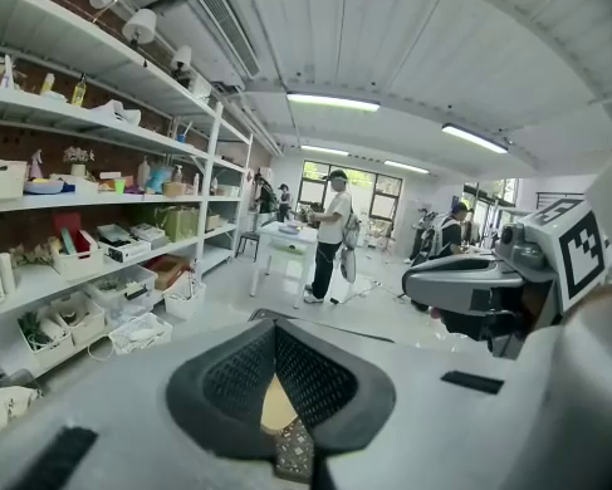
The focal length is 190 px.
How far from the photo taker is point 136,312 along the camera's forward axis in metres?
0.95

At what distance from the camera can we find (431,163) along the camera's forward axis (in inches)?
157.40

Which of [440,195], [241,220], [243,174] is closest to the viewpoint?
[243,174]

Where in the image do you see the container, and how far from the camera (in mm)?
[274,403], 442 mm

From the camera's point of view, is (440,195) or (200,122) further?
(440,195)

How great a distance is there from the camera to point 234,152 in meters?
3.18

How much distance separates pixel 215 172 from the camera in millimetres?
2547

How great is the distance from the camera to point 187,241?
5.025ft

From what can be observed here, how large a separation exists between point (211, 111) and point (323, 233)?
5.476 ft

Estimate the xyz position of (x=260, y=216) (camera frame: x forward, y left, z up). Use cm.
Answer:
(367.9, 89.8, 56.5)

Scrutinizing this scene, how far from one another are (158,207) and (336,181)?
1767mm

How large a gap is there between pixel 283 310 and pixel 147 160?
6.907ft

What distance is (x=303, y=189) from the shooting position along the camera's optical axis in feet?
18.35

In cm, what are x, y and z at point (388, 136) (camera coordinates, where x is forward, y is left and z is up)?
(355.6, -181.1, 222.0)

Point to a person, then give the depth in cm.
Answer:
[331, 235], 203.5 cm

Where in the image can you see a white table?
[290,243]

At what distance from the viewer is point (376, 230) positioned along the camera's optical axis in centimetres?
589.9

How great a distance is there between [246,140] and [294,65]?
3.918 ft

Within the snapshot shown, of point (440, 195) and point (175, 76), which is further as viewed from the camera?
point (440, 195)

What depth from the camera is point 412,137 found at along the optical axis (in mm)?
3308
